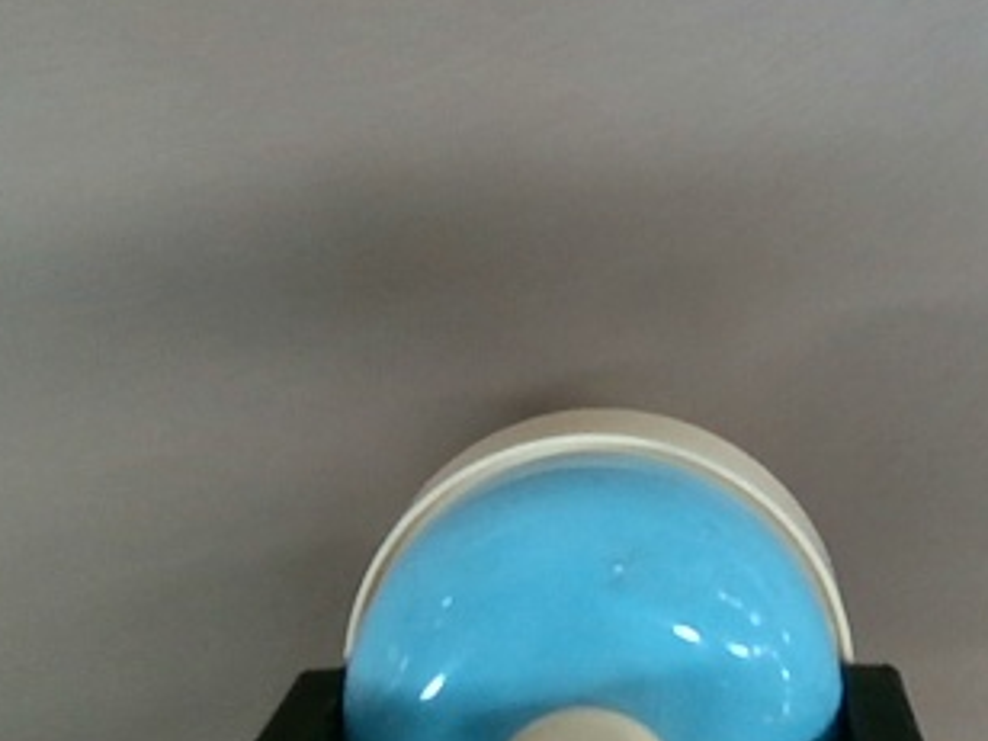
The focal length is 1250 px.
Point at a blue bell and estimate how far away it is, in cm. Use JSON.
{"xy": [591, 726], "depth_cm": 12.4}
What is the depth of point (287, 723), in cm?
13.9
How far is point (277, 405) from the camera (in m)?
0.227
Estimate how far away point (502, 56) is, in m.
0.216
